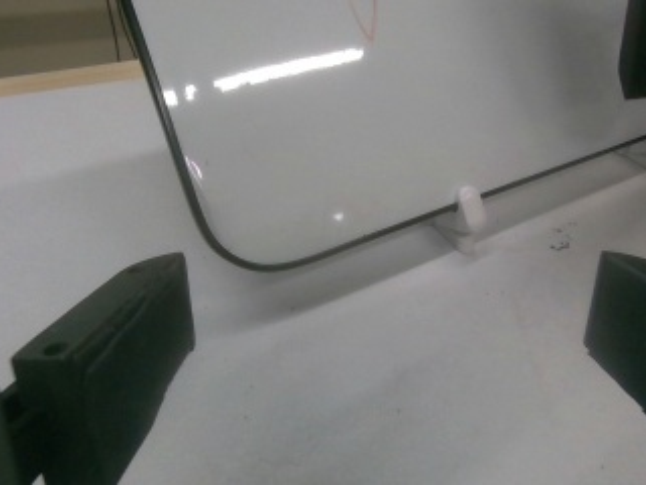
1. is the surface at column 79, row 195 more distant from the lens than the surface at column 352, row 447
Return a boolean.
true
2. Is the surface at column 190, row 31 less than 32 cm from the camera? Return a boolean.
true
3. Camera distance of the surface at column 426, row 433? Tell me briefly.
About 16.1 cm.
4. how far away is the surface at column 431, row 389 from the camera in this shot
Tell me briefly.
It's about 17.4 cm away.
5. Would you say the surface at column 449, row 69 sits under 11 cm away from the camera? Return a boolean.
false
